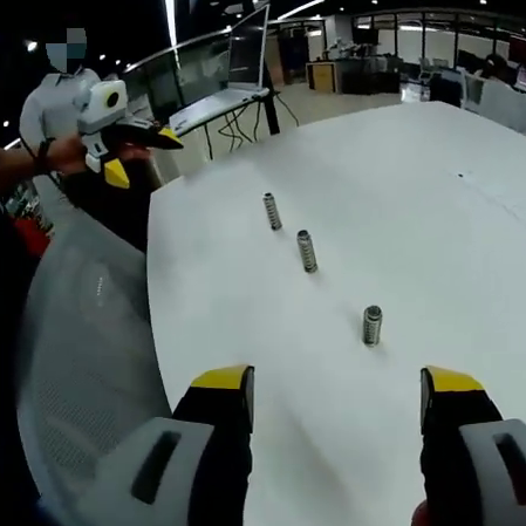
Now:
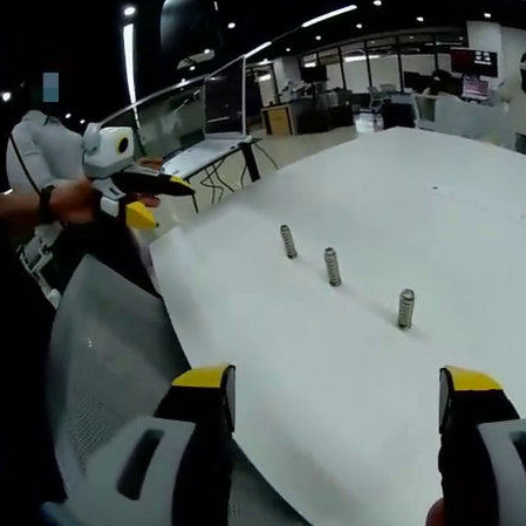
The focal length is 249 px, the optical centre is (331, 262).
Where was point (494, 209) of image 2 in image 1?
[522, 217]
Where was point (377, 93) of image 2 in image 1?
[429, 66]
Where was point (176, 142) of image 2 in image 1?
[215, 86]
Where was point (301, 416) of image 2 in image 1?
hidden
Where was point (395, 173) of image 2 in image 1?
[420, 151]
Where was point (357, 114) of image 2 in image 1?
[405, 83]
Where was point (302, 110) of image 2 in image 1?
[349, 70]
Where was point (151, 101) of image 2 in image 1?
[193, 45]
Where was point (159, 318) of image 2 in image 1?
[139, 273]
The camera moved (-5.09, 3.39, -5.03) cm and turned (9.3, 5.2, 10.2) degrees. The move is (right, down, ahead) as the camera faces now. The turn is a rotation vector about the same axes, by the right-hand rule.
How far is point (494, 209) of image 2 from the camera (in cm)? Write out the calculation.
Same point in image 1: (522, 217)
Lens distortion: too large to triangulate
Estimated depth ≈ 43.4 cm
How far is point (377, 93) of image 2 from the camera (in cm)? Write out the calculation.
Same point in image 1: (429, 66)
Lens distortion: too large to triangulate
Estimated depth ≈ 467.6 cm
